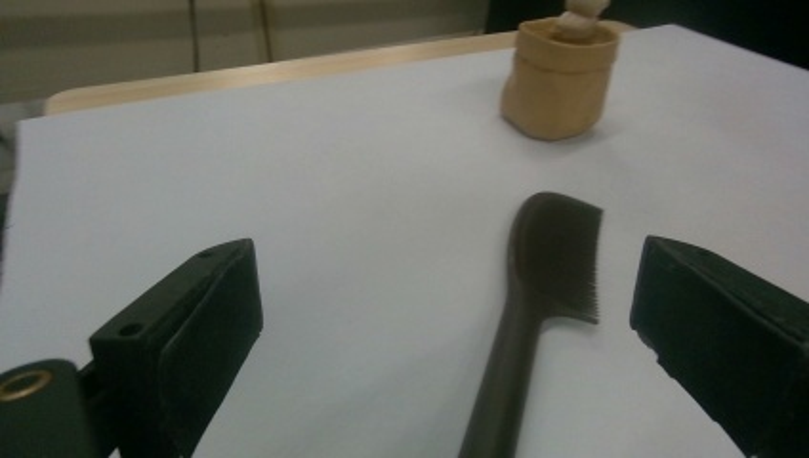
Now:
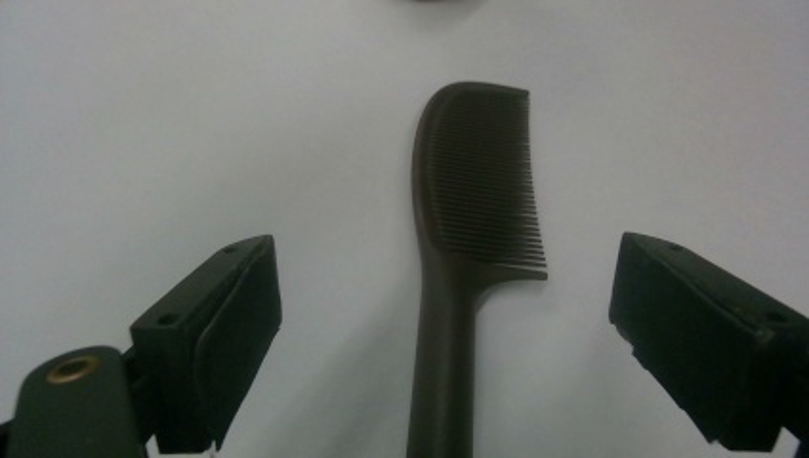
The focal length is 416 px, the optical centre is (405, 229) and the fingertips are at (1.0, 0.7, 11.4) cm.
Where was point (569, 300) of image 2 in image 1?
[613, 346]
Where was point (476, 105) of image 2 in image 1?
[562, 209]
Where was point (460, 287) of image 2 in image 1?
[532, 310]
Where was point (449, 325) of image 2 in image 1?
[519, 332]
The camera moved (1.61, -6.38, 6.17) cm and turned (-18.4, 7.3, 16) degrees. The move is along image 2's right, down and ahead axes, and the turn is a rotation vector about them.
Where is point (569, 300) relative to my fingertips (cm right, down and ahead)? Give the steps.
Same point in image 1: (613, 346)
Lens distortion: small
With the camera's turn undone = (613, 346) rotated by (18.4, -7.3, -16) degrees = (552, 158)
Parallax in y = 158 - 300 = -142 px
Pixels from centre = 158 - 229 = -71 px
Depth = (focal length * move down - pixels from centre * move ahead) / parallax = (416 * (-6.38) - (-71) * 6.17) / (-142) = (-2654.08 - (-438.07)) / (-142) = -2216.01 / (-142) = 15.6 cm
Right of the camera = (x - centre x) * depth / focal length = (569 - 405) * 15.6 / 416 = 6.2 cm
Down from the camera = (y - centre y) * depth / focal length = (300 - 229) * 15.6 / 416 = 2.7 cm
Offset = (right, down, depth) - fingertips = (6.2, 2.7, 15.6) - (1.0, 0.7, 11.4) = (5.2, 2.0, 4.2) cm
Between the fingers? no
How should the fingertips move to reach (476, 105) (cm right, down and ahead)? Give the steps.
Same point in image 1: (562, 209)
Lens distortion: small
With the camera's turn undone = (562, 209) rotated by (18.4, -7.3, -16) degrees = (484, 35)
Parallax in y = 35 - 105 = -70 px
Pixels from centre = 35 - 229 = -194 px
Depth = (focal length * move down - pixels from centre * move ahead) / parallax = (416 * (-6.38) - (-194) * 6.17) / (-70) = (-2654.08 - (-1196.98)) / (-70) = -1457.1 / (-70) = 20.8 cm
Right of the camera = (x - centre x) * depth / focal length = (476 - 405) * 20.8 / 416 = 3.5 cm
Down from the camera = (y - centre y) * depth / focal length = (105 - 229) * 20.8 / 416 = -6.2 cm
Offset = (right, down, depth) - fingertips = (3.5, -6.2, 20.8) - (1.0, 0.7, 11.4) = (2.5, -6.9, 9.4) cm
Between the fingers? no
